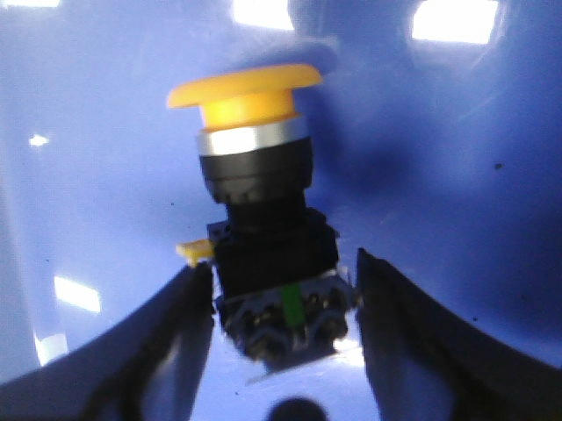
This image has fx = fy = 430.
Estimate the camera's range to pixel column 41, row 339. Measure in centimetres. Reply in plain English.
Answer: The camera sees pixel column 41, row 339 at a depth of 17.9 cm.
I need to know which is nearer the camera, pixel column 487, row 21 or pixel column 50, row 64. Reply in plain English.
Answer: In this photo, of pixel column 487, row 21 and pixel column 50, row 64, the one closer to the camera is pixel column 487, row 21.
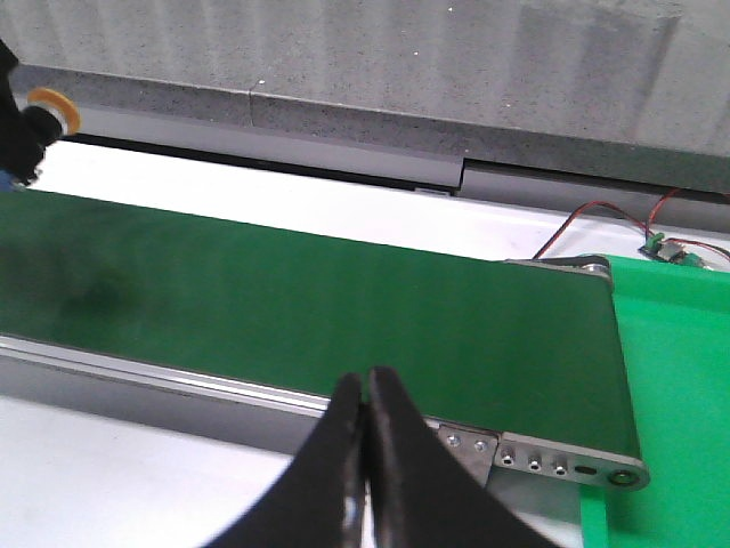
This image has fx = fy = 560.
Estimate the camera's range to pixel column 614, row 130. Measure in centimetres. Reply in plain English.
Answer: The camera sees pixel column 614, row 130 at a depth of 50.3 cm.
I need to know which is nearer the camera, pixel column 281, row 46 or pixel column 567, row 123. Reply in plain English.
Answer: In this photo, of pixel column 281, row 46 and pixel column 567, row 123, the one closer to the camera is pixel column 567, row 123.
